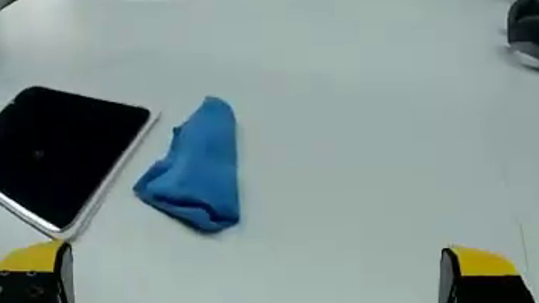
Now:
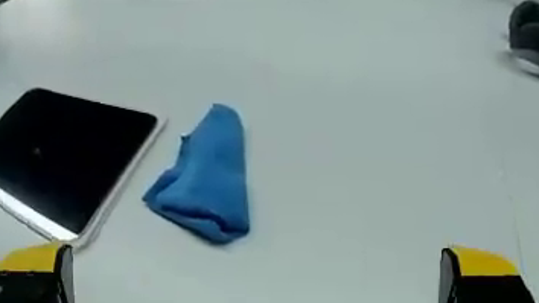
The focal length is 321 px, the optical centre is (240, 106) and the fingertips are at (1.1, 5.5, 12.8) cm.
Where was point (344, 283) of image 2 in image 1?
[339, 278]
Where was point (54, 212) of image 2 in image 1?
[46, 205]
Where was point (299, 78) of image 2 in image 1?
[294, 74]
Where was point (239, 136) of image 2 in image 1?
[232, 128]
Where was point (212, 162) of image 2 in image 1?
[203, 154]
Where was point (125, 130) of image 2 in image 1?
[118, 124]
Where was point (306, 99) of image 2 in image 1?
[301, 95]
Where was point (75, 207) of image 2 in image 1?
[66, 200]
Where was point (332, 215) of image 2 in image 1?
[327, 208]
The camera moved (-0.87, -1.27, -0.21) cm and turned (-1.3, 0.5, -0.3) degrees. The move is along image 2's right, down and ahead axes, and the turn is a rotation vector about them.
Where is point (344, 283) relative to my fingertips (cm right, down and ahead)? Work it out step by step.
Same point in image 1: (339, 278)
Lens distortion: too large to triangulate
Depth by eye ≈ 18.5 cm
Right of the camera ≈ 7.0 cm
Down from the camera ≈ 12.0 cm
Offset = (right, down, depth) − fingertips = (7.0, 12.0, 18.5) − (1.1, 5.5, 12.8) = (5.9, 6.5, 5.7) cm
If I closed now, would that point be between the fingertips? no
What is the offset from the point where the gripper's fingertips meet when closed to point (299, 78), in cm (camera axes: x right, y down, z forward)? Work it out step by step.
Same point in image 1: (294, 74)
Lens distortion: small
Corrected for the turn = (294, 74) rotated by (1.3, -0.5, 0.3) degrees = (291, 67)
Shift in y = 67 − 78 = -11 px
Pixels from centre = 67 − 106 = -39 px
Depth = (focal length × move down − pixels from centre × move ahead) / shift = (321 × (-1.27) − (-39) × (-0.21)) / (-11) = (-407.67 − 8.19) / (-11) = -415.86 / (-11) = 37.8 cm
Right of the camera = (x − centre x) × depth / focal length = (299 − 240) × 37.8 / 321 = 6.9 cm
Down from the camera = (y − centre y) × depth / focal length = (78 − 106) × 37.8 / 321 = -3.3 cm
Offset = (right, down, depth) − fingertips = (6.9, -3.3, 37.8) − (1.1, 5.5, 12.8) = (5.8, -8.8, 25.0) cm
If I closed now, would that point be between the fingertips? no
